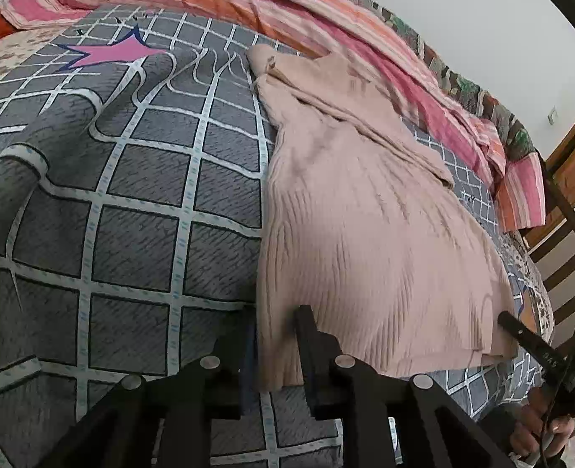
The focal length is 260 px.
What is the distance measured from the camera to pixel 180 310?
0.099 metres

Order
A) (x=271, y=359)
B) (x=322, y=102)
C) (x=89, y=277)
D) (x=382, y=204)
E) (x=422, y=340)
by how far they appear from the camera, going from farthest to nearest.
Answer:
(x=322, y=102), (x=382, y=204), (x=422, y=340), (x=271, y=359), (x=89, y=277)

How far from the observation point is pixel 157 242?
0.102 m

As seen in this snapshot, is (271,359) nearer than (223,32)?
Yes

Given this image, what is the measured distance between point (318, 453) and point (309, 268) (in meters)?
0.098

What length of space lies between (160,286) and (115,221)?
0.035 metres

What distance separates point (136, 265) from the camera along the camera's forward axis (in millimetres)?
95

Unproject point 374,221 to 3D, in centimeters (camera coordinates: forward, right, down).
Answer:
(17.1, 6.0, -0.9)

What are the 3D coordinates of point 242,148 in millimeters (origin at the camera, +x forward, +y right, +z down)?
(155, -28, -54)

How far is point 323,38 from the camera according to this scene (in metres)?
0.398

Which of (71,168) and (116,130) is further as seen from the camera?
(116,130)

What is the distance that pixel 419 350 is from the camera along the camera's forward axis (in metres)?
0.147

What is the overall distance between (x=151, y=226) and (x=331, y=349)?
0.296 feet

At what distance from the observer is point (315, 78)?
382 mm

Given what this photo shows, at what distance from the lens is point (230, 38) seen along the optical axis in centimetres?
32.0

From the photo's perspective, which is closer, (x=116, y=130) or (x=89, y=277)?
(x=89, y=277)

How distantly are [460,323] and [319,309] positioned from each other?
0.152 m

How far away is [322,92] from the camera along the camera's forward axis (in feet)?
0.987

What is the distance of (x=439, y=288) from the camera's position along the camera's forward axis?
0.582ft

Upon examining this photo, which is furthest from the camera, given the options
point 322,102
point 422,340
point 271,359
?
point 322,102

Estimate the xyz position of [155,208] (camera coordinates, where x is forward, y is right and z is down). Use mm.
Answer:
(106, -59, -12)

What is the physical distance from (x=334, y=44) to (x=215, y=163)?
456mm

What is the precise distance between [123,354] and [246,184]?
4.16 inches
